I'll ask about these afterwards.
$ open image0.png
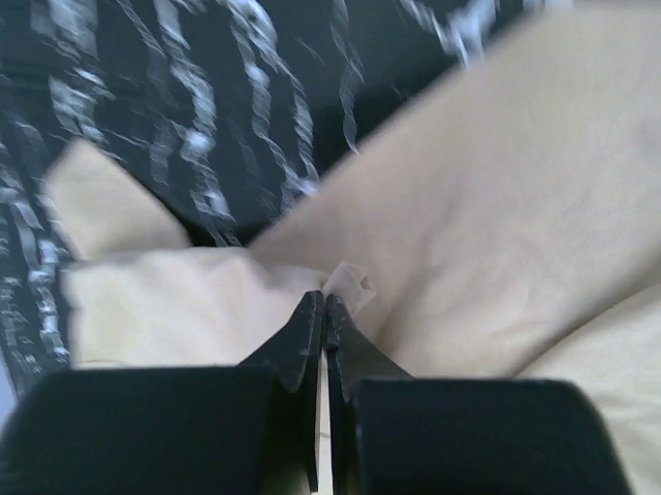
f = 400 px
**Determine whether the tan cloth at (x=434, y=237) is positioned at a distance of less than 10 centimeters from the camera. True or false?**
False

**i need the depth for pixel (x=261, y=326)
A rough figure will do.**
The depth is 21 centimeters.

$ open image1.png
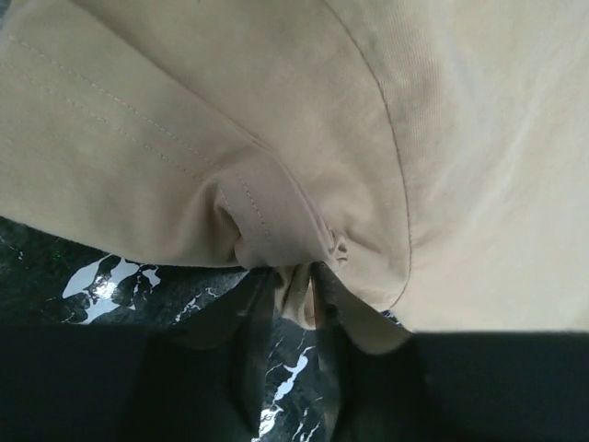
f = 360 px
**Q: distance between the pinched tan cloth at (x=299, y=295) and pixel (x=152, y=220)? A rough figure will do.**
The distance is about 6 centimeters.

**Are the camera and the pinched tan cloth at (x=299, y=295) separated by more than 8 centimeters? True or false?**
True

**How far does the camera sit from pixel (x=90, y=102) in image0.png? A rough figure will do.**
Pixel (x=90, y=102) in image0.png sits about 28 centimeters away.

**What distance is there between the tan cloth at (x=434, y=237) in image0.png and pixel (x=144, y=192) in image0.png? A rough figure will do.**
Roughly 20 centimeters.

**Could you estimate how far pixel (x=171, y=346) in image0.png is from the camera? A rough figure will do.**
I'd say 24 centimeters.

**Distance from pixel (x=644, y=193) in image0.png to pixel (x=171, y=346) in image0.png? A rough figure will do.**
I get 25 centimeters.

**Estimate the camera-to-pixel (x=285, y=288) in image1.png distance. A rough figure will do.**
It's 15 centimeters away.

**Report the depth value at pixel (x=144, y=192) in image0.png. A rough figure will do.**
28 centimeters from the camera.

